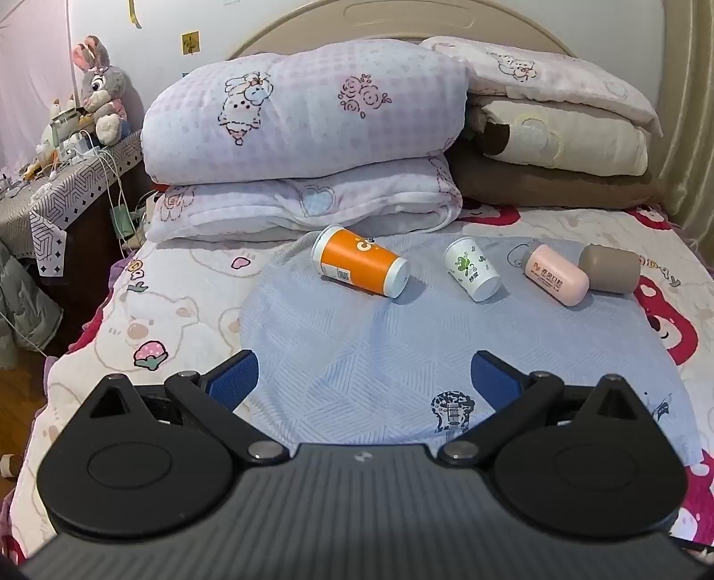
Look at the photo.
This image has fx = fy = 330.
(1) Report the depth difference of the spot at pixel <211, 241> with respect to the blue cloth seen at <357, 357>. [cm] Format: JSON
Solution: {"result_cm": 24.0}
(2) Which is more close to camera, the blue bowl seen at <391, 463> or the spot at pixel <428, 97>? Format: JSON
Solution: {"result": null}
